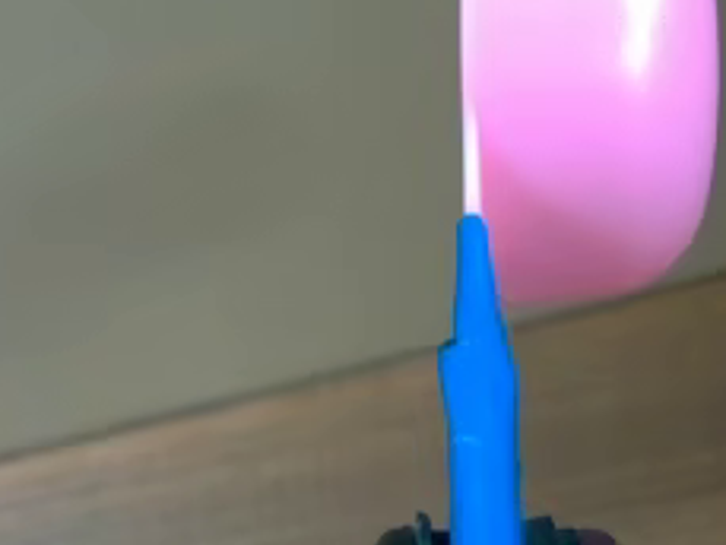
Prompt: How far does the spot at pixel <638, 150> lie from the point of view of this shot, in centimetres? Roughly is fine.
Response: Close to 13 centimetres.

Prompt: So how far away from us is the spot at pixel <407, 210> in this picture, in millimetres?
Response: About 527 millimetres from the camera.

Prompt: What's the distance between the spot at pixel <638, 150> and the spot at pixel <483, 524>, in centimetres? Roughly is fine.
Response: About 7 centimetres.

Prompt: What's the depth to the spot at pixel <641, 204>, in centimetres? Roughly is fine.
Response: Estimated at 13 centimetres.

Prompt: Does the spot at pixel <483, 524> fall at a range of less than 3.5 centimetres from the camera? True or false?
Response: false

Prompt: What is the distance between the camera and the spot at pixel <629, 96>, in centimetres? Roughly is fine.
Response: The spot at pixel <629, 96> sits about 13 centimetres away.

